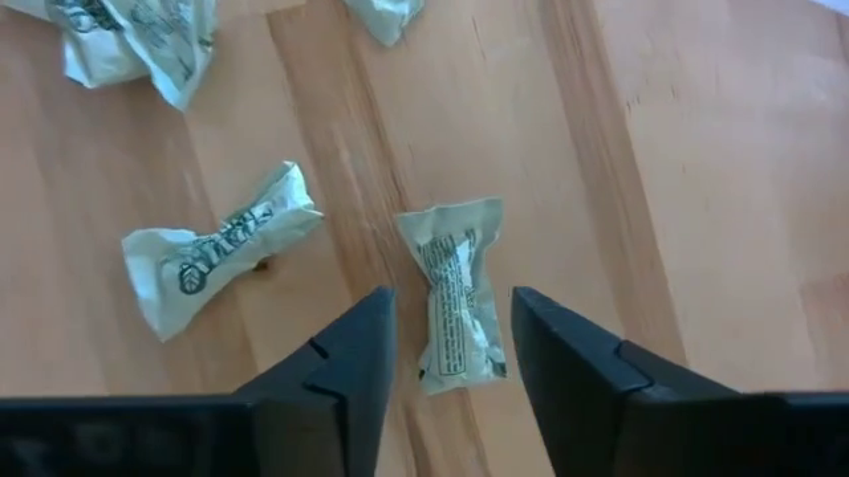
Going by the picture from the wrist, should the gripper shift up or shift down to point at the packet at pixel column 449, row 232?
Up.
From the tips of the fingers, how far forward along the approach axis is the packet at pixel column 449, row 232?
About 20 mm.
